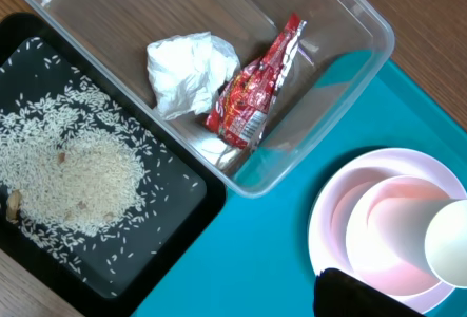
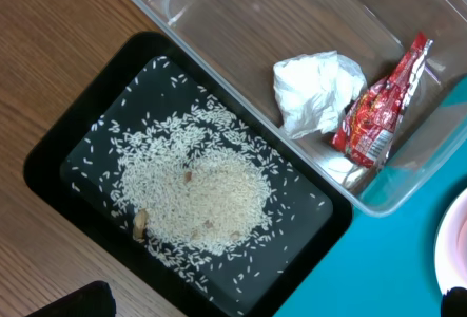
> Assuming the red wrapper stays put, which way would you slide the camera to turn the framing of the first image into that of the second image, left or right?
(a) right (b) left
(b)
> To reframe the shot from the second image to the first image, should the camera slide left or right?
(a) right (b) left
(a)
